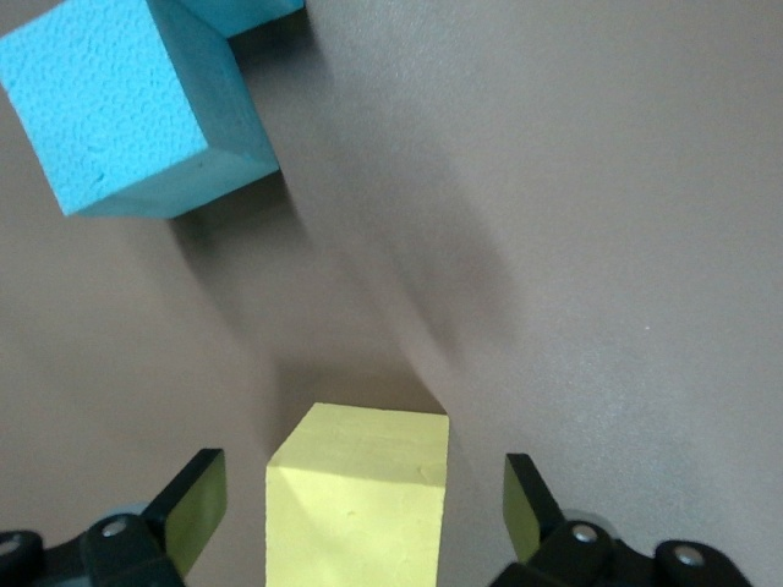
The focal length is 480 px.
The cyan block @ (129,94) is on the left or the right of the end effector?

Left

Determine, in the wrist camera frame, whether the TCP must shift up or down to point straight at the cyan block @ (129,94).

Up

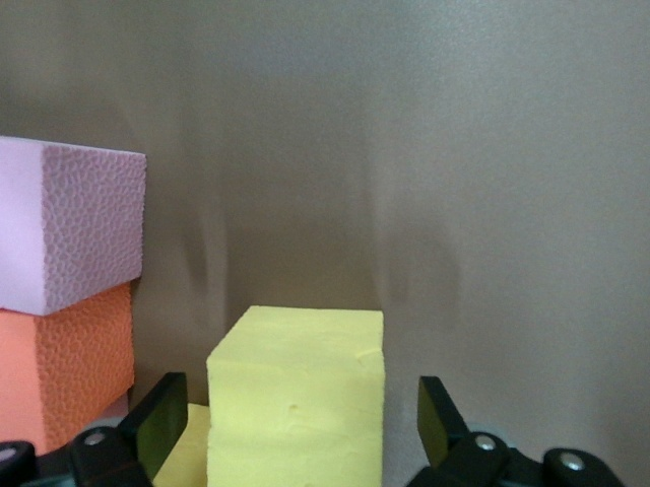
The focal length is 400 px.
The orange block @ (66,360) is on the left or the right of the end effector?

Left

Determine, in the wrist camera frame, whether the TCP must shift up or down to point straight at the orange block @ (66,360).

Up

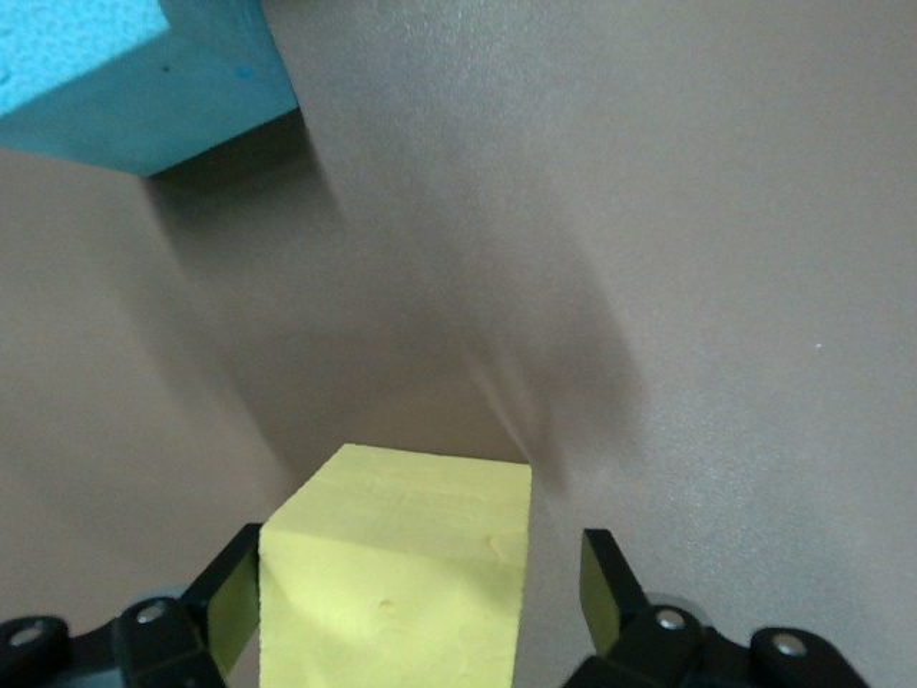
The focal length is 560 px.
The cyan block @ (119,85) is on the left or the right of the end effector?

Left

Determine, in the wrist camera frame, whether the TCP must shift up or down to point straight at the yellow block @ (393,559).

Up

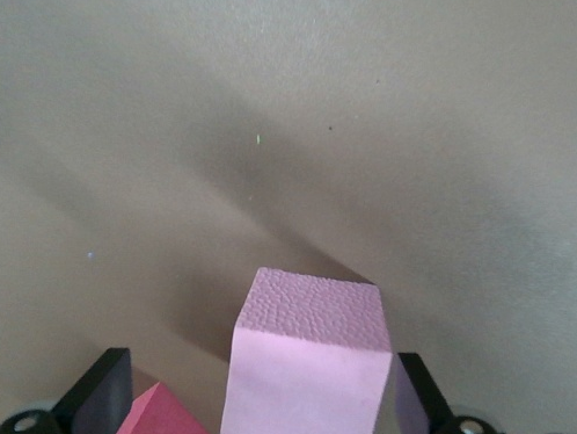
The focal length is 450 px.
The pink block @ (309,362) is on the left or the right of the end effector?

Right

